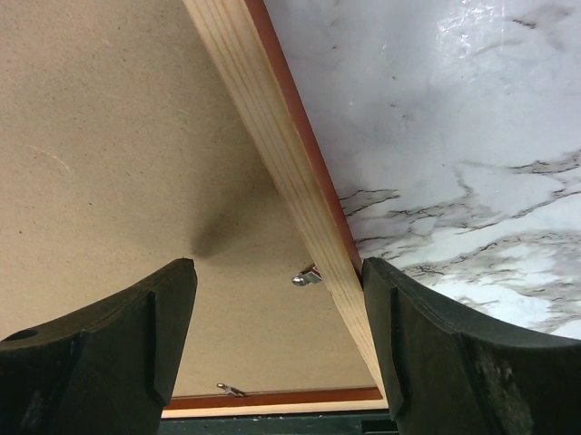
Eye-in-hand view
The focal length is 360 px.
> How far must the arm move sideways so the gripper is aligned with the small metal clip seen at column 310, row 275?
0.014 m right
